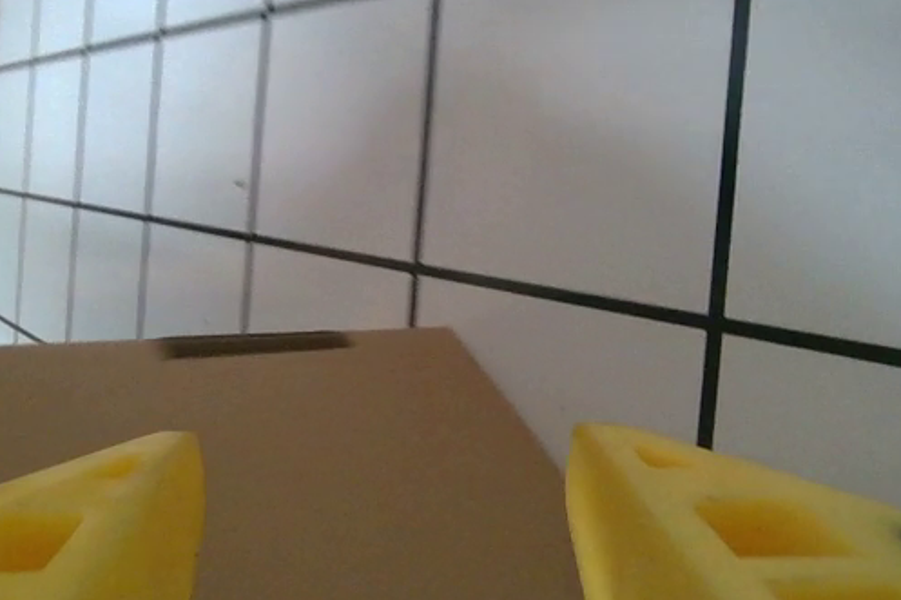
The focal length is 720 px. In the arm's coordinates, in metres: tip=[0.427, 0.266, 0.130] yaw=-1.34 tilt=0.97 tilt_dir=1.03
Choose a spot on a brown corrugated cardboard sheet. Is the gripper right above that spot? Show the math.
Brown corrugated cardboard sheet: pixel (385, 493)
Going straight down, the gripper lands at: (727, 386)
Error right in the image ≈ -0.053 m
Error up in the image ≈ -0.021 m
Image right, in the arm's axes = (cos(yaw), sin(yaw)) = (cos(-1.34), sin(-1.34)) = (0.229, -0.973)
Image up, in the arm's axes = (-sin(yaw), cos(yaw)) = (0.973, 0.229)
Move = error right × image right + error up × image up = -0.053 × (0.229, -0.973) + (-0.021) × (0.973, 0.229) = (-0.033, 0.047) m
New position = tip + move = (0.427, 0.266) + (-0.033, 0.047) = (0.394, 0.313) m
Distance to move = √((-0.033)² + 0.047²) = 0.057 m
Lined up (within 0.02 m)? 0.057 ≥ 0.02, so no
